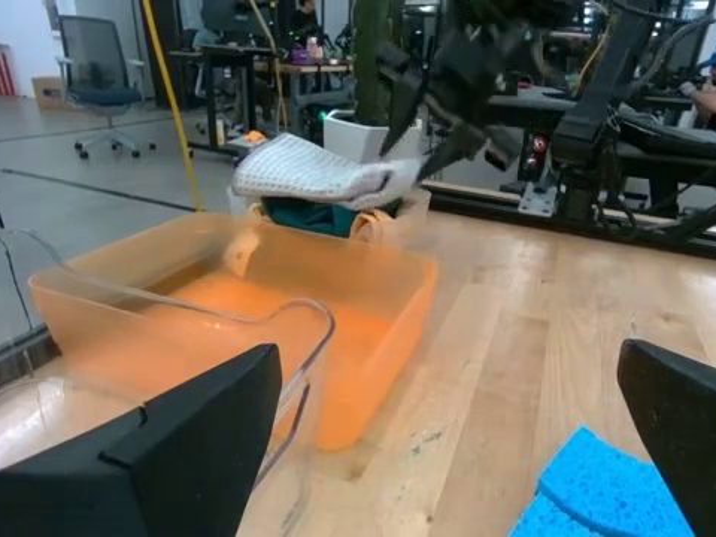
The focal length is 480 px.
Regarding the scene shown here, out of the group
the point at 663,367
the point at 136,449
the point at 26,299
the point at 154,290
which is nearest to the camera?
the point at 136,449

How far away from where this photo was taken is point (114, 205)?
9.432 ft

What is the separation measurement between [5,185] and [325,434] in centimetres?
357.3

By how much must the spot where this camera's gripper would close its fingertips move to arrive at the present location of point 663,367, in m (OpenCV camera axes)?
(0.037, -0.002, -0.023)

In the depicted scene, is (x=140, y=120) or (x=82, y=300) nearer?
(x=82, y=300)

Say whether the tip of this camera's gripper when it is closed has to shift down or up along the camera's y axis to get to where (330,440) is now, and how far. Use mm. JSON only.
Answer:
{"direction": "down", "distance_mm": 88}

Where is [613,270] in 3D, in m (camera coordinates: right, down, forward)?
(0.323, 0.003, 0.582)

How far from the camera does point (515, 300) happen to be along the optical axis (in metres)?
0.502

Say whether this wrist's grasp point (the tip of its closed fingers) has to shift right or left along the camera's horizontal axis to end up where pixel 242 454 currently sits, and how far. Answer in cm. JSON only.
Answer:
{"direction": "left", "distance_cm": 4.1}

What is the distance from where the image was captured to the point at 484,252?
2.024 ft

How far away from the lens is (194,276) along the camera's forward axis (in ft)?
1.617

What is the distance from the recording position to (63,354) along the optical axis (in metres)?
0.376

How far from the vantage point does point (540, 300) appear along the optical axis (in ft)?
1.651

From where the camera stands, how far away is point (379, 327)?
0.440m

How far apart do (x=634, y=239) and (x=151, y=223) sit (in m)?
2.491

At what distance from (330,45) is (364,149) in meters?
3.469

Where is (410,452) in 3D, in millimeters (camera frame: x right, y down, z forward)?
(35, 119, 309)

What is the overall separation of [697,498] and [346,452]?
253mm

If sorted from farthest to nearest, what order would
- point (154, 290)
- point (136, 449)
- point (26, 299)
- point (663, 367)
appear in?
point (154, 290) → point (26, 299) → point (663, 367) → point (136, 449)

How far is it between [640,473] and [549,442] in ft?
0.218

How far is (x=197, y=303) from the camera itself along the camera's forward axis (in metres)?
0.462

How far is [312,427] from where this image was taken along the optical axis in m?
0.284

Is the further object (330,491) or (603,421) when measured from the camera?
(603,421)

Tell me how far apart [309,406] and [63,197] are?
322.9 centimetres

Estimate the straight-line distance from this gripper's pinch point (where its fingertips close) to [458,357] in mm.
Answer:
309

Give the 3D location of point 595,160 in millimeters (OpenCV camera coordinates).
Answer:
(332, -151, 645)
